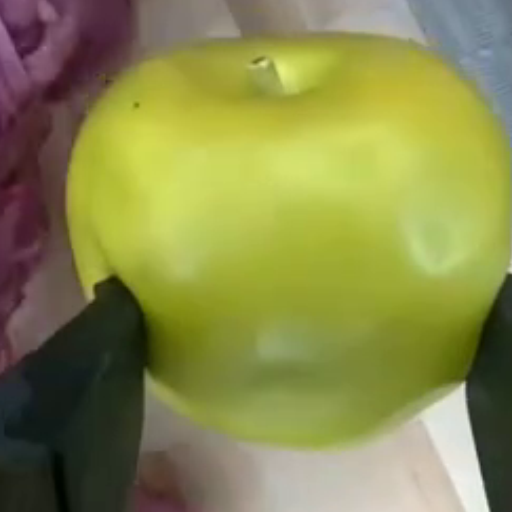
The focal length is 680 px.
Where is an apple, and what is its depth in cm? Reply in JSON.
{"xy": [293, 192], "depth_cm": 8.8}
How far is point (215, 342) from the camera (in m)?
0.094
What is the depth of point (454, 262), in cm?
8.9
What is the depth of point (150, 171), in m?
0.095
